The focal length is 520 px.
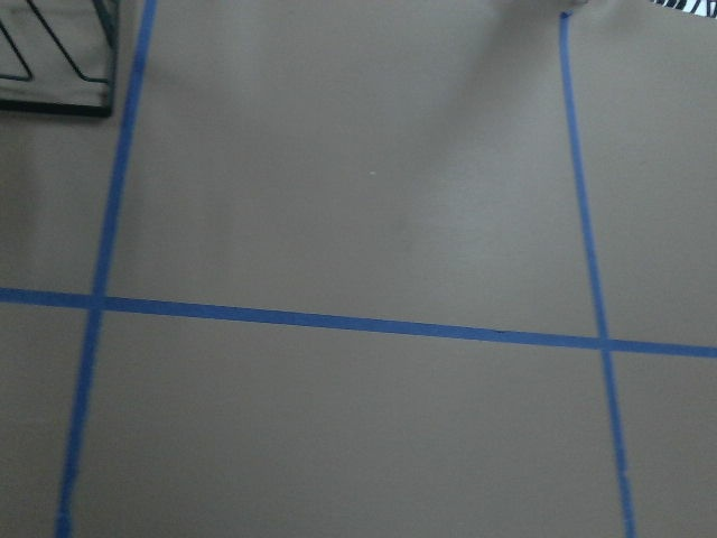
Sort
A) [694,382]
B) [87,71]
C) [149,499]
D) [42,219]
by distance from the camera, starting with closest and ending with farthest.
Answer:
[149,499] → [42,219] → [87,71] → [694,382]

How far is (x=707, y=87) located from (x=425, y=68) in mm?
323

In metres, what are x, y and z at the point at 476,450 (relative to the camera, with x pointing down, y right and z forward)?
(0.135, 0.089, 0.393)

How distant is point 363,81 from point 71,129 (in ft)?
0.803

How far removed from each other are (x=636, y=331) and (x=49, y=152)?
1.641ft

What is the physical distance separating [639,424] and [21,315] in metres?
0.477

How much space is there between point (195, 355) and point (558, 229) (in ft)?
1.068

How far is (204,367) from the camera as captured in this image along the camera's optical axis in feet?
1.217

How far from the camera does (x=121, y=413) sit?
1.154ft

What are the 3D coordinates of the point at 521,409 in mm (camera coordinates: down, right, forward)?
(109, 128, 409)

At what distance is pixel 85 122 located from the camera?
40.4 centimetres

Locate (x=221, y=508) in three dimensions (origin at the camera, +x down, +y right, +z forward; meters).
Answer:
(0.158, -0.092, 0.347)

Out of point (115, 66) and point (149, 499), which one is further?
point (115, 66)

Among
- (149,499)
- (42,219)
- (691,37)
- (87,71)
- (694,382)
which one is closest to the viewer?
(149,499)

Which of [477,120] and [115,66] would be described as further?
[477,120]

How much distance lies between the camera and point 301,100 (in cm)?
45.1

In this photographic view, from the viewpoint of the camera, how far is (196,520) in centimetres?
34.2

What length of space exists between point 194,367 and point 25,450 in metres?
0.115

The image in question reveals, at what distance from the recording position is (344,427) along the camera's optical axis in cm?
37.8

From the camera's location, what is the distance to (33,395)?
0.344m

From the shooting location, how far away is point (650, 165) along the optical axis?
510mm

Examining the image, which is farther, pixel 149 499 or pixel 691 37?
pixel 691 37

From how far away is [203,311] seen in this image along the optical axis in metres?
0.382
